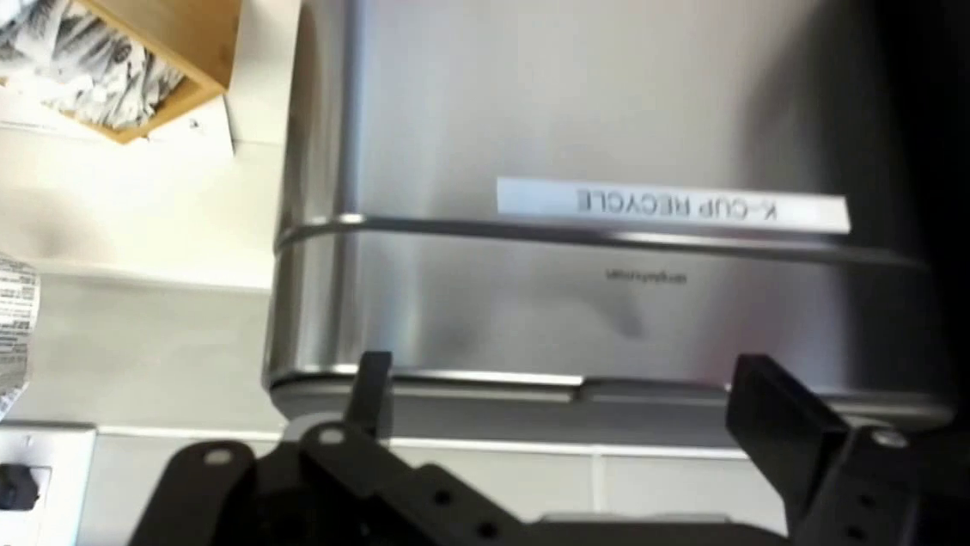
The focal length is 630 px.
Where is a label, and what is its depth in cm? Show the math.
Pixel: (528, 196)
Opposite edges: (497, 195), (848, 215)
Size in pixels = sqrt((848 - 497)**2 + (215 - 195)**2) = 352 px
Physical size ~ 11.9 cm
Distance from the camera = focal length * physical size / size in pixels = 630 * 11.9 / 352 = 21.3 cm
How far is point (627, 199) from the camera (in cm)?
20.5
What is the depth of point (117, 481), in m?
0.387
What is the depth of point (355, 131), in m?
0.206
